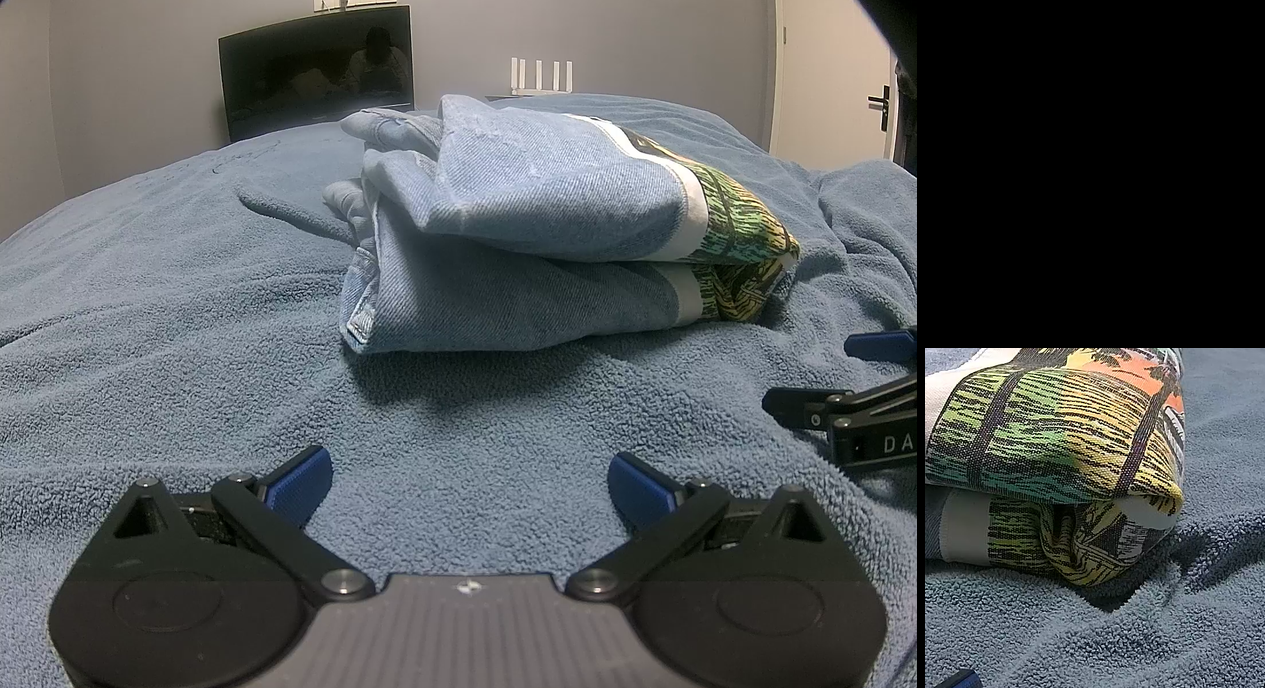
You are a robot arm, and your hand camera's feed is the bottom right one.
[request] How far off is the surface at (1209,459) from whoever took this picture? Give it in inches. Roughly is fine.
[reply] 10 in from the camera.
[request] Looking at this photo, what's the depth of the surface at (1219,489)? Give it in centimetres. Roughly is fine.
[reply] It's 23 cm away.
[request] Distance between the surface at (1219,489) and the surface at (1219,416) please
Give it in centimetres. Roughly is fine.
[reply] Close to 11 cm.
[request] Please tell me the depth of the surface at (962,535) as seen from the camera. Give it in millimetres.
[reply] I'd say 190 mm.
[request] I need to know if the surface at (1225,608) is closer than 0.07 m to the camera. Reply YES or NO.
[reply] NO.
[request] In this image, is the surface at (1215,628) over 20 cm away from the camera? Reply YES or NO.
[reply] NO.
